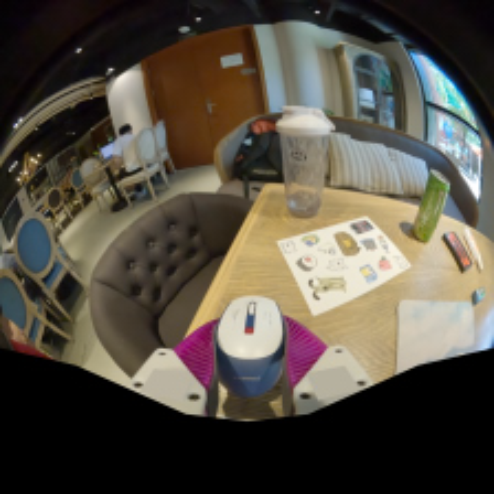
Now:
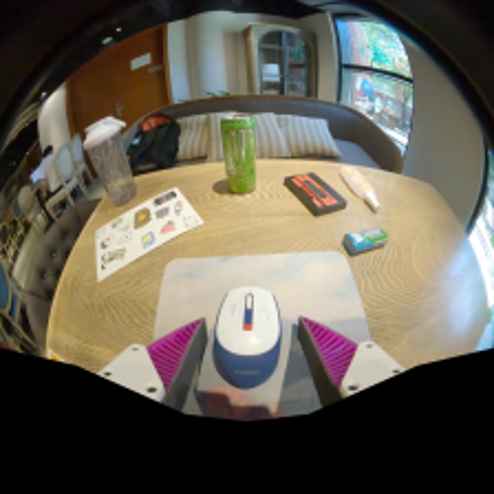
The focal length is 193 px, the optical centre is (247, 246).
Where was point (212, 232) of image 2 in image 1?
[419, 277]
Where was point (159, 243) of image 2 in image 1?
[383, 281]
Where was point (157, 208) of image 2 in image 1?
[360, 237]
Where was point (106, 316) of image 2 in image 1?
hidden
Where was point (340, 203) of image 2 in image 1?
[470, 264]
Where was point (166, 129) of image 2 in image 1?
hidden
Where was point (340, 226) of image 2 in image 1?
[470, 282]
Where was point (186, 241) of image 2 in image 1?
[404, 282]
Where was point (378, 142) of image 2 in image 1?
[463, 193]
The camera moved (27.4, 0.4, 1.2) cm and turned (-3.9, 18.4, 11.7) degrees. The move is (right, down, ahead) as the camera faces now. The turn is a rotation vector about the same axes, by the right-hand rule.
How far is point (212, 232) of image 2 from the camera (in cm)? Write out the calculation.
In image 1: (419, 277)
Lens distortion: too large to triangulate
Depth by eye ~ 30.4 cm
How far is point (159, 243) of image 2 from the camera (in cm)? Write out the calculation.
In image 1: (383, 281)
Lens distortion: too large to triangulate
Depth by eye ~ 29.3 cm
